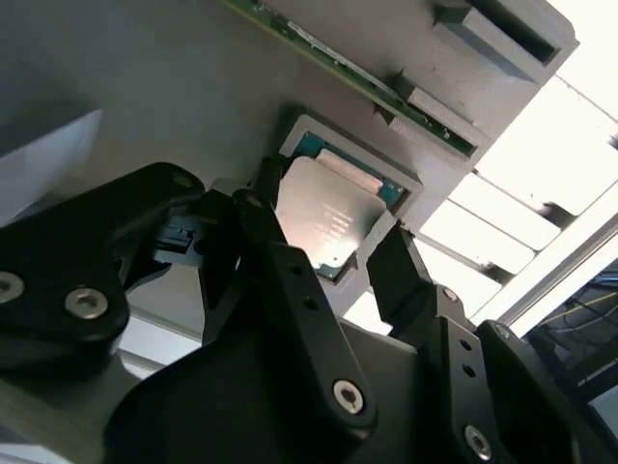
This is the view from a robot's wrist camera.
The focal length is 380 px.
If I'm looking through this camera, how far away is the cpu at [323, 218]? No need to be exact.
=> 156 mm
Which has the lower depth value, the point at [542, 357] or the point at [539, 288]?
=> The point at [539, 288]
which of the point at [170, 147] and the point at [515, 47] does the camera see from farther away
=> The point at [170, 147]
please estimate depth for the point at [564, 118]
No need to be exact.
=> 157 mm
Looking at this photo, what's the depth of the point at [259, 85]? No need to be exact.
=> 144 mm
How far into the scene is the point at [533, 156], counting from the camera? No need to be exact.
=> 165 mm
